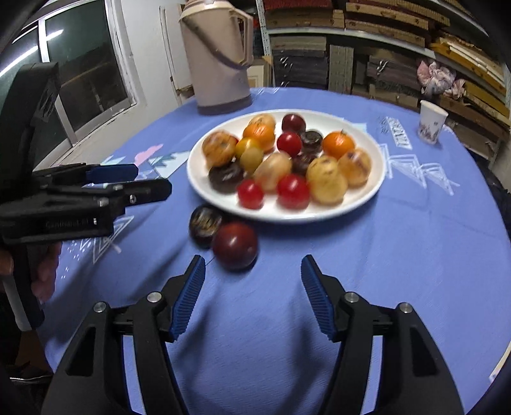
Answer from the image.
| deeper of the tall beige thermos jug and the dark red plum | the tall beige thermos jug |
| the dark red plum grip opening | 0.039 m |
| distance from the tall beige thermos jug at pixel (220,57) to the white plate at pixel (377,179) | 0.411 m |
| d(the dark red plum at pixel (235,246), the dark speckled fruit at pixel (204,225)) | 0.050 m |
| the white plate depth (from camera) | 0.179 m |
